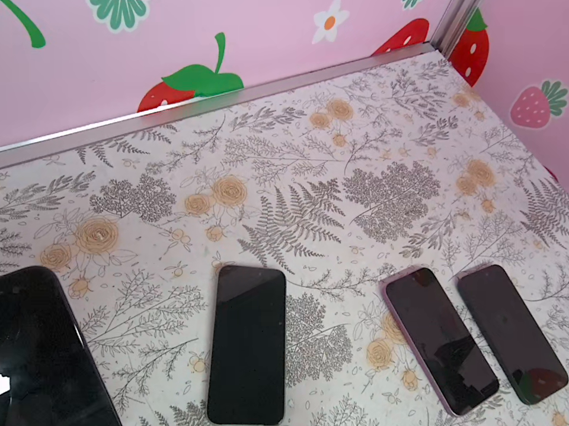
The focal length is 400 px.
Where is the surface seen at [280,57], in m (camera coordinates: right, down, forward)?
(-0.004, -0.194, 0.569)

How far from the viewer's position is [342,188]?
1.606 feet

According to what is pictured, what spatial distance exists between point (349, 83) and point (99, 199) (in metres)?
0.374

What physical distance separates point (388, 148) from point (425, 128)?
7.8 centimetres

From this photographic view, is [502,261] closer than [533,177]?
Yes

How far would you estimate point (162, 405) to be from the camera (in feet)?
1.077

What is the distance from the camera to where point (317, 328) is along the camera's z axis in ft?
1.278

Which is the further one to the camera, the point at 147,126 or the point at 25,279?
the point at 147,126

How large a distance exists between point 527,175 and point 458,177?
117mm

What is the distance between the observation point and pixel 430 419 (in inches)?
14.14

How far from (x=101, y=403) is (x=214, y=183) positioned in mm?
262

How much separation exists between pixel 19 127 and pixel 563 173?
0.727 m

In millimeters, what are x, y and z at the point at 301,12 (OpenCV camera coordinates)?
(24, -237, 541)

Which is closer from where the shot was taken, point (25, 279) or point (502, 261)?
point (25, 279)

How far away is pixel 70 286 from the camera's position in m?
0.370

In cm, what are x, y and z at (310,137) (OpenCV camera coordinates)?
(3.5, -8.8, 52.7)

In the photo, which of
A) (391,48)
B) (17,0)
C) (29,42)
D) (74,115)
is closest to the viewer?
(17,0)

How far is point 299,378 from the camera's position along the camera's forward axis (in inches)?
14.17

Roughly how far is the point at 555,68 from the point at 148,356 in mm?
642

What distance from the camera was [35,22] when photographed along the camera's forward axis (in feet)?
1.190

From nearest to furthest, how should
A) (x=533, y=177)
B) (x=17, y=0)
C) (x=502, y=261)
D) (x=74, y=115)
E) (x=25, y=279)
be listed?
(x=25, y=279)
(x=17, y=0)
(x=74, y=115)
(x=502, y=261)
(x=533, y=177)

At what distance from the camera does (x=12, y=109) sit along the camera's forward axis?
0.399 metres

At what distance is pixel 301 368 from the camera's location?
1.199 feet
